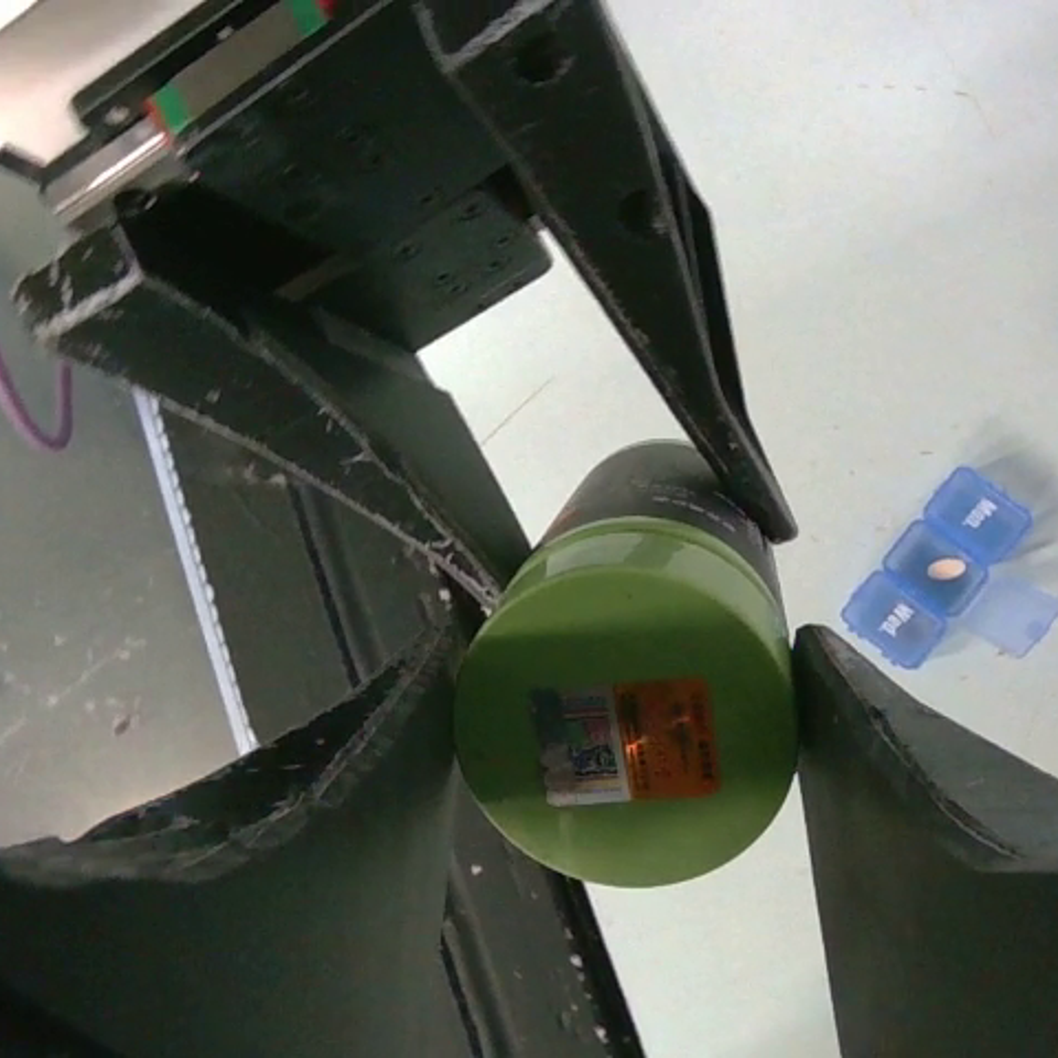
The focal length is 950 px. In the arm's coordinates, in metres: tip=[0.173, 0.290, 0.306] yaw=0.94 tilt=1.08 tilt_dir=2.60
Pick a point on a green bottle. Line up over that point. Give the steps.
Green bottle: at (624, 710)
Spot straight below the gripper: (632, 641)
Offset right in the image ≈ 0.002 m
Offset up in the image ≈ -0.011 m
Image right, in the arm's axes = (cos(yaw), sin(yaw)) = (cos(0.94), sin(0.94)) = (0.590, 0.808)
Image up, in the arm's axes = (-sin(yaw), cos(yaw)) = (-0.808, 0.590)
Move = offset right * image right + offset up * image up = 0.002 * (0.590, 0.808) + (-0.011) * (-0.808, 0.590) = (0.010, -0.005) m
New position = tip + move = (0.173, 0.290) + (0.010, -0.005) = (0.183, 0.285) m
Length of the move = sqrt(0.010^2 + (-0.005)^2) = 0.011 m
Lined up before the move (within 0.02 m)? 0.011 < 0.02, so yes
